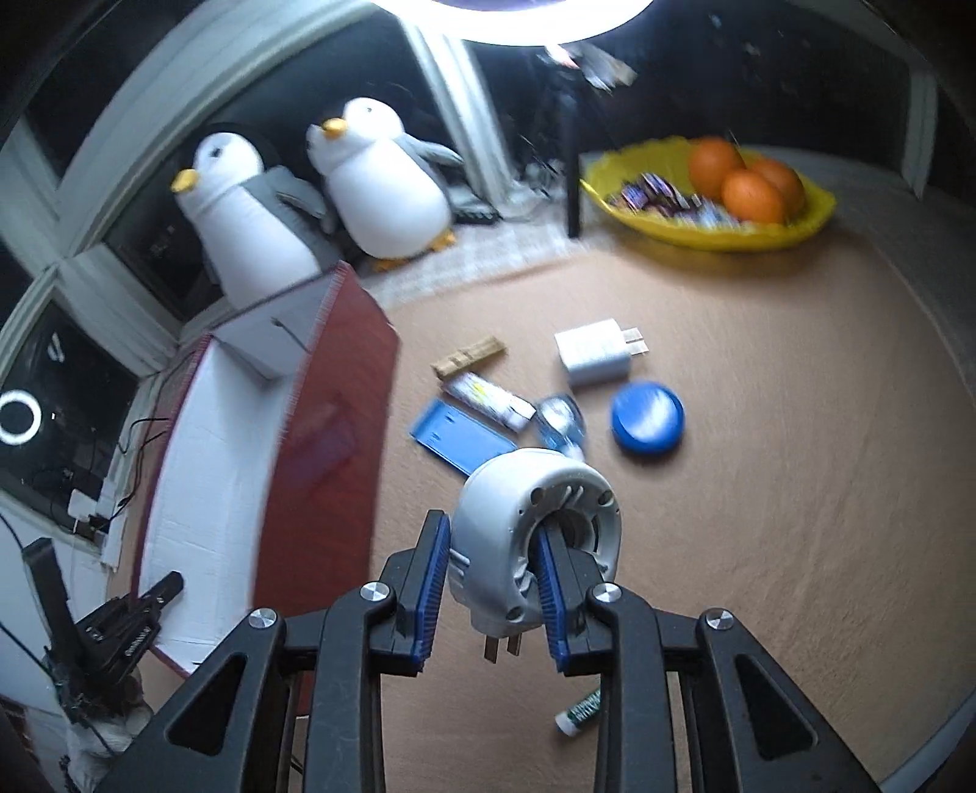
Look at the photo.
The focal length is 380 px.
Q: Quick check: width of the white charger?
A. 44 mm
B. 104 mm
C. 67 mm
D. 28 mm
A: A
Q: how far between the box at <330, 446> and the blue card holder at <458, 435>
A. 863 mm
B. 196 mm
C. 93 mm
D. 411 mm
A: C
Q: In the actual world, the green-labelled tube at <580, 714> is how far from the yellow bowl at <714, 202>?
A. 927 mm
B. 476 mm
A: B
Q: Check which of the green-labelled tube at <580, 714> and the yellow bowl is farther from the camera.
A. the yellow bowl
B. the green-labelled tube
A: A
Q: How far is the wooden clip at <468, 355> from the white charger at <595, 360>?
A. 50 mm
B. 194 mm
C. 25 mm
D. 98 mm
A: D
